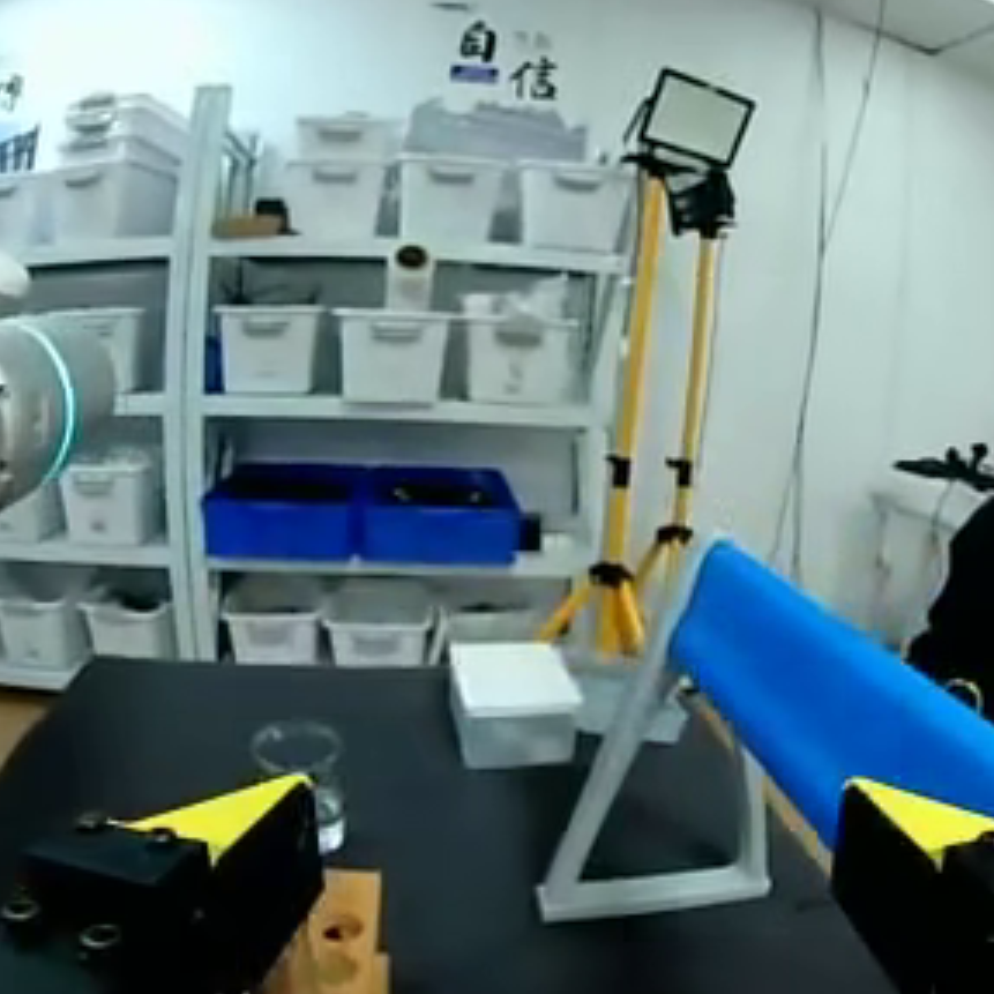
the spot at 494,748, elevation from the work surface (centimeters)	1.7
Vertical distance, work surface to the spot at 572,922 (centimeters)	0.0
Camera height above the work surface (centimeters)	36.6
